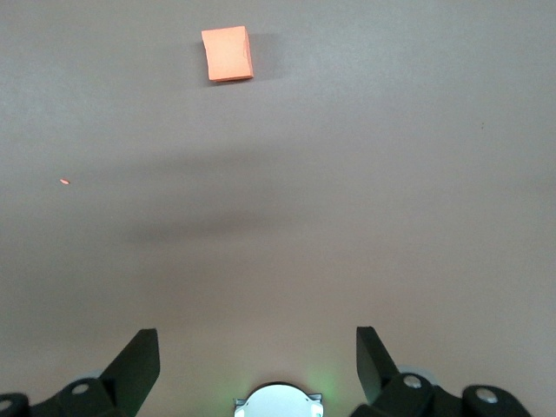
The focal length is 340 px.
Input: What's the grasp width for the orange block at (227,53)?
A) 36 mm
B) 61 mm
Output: B
